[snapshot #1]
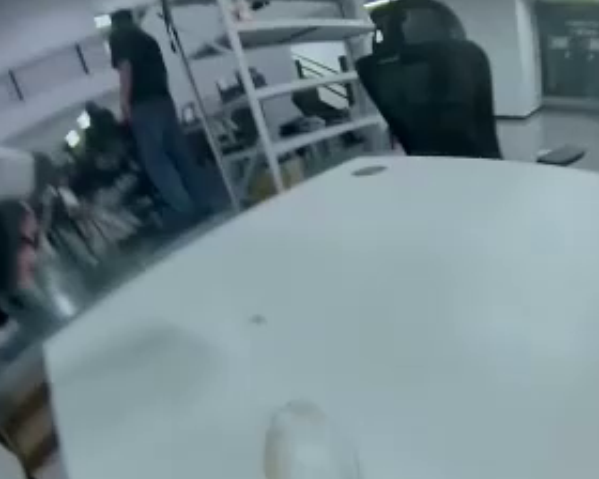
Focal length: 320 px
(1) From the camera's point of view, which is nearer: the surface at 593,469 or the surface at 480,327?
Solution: The surface at 593,469
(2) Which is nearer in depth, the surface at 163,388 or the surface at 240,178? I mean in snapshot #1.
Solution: The surface at 163,388
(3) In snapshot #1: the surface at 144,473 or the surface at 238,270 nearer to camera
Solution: The surface at 144,473
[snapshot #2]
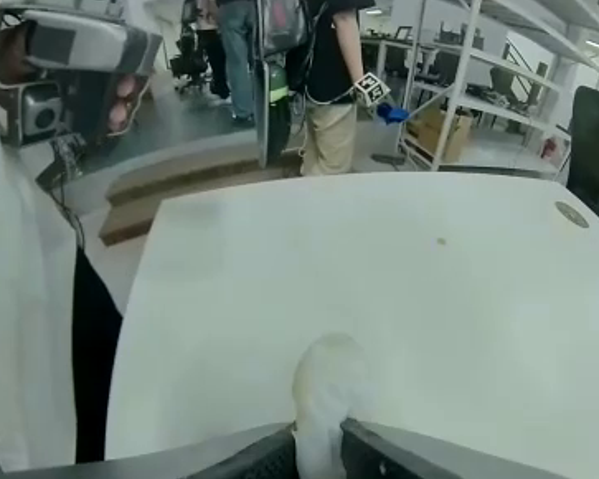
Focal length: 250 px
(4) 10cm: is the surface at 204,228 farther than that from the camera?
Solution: Yep
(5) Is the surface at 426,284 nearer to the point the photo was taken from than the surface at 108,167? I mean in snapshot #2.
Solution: Yep
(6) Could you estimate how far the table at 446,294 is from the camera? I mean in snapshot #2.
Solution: 15.2cm
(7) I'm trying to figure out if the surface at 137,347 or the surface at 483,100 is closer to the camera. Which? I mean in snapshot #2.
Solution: The surface at 137,347
